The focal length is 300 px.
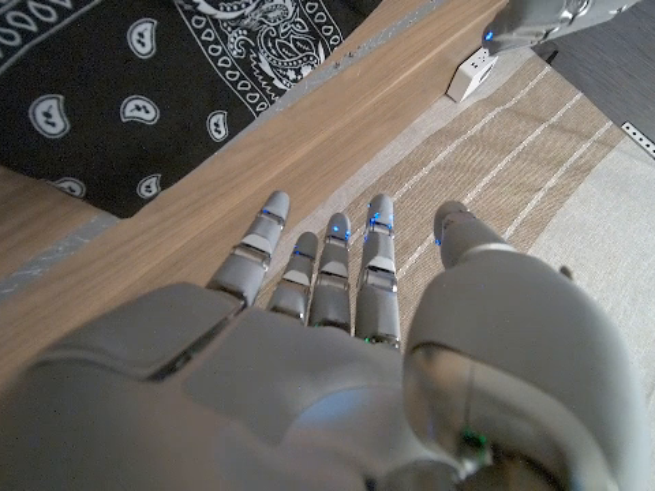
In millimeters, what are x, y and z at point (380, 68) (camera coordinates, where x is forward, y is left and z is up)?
(445, -79, 238)

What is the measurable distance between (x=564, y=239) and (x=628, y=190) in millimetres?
283

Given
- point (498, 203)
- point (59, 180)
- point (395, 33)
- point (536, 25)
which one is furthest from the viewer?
point (498, 203)

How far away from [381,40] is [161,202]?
323 mm

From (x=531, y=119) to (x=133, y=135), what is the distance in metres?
0.89

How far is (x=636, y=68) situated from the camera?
1396mm

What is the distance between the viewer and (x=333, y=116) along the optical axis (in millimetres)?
434

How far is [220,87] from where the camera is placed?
249 mm

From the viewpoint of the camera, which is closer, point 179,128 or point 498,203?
point 179,128

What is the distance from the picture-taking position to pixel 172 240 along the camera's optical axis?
13.83 inches

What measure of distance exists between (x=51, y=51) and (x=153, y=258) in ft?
0.66

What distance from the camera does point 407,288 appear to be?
1.752 feet

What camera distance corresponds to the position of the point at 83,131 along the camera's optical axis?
0.21 meters

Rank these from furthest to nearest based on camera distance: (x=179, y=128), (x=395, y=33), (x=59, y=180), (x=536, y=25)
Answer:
(x=395, y=33)
(x=536, y=25)
(x=179, y=128)
(x=59, y=180)

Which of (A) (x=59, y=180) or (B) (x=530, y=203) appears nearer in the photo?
(A) (x=59, y=180)

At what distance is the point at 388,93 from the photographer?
0.52 metres

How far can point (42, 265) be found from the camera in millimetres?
262

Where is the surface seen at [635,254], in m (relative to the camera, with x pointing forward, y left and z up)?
(0.593, -0.699, -0.018)

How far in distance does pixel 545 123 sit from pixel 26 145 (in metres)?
0.97

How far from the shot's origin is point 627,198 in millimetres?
661

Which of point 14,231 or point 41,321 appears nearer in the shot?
point 14,231

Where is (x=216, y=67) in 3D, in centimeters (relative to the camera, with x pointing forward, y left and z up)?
(24.1, 7.9, 12.0)

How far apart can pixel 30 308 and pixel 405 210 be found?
524mm
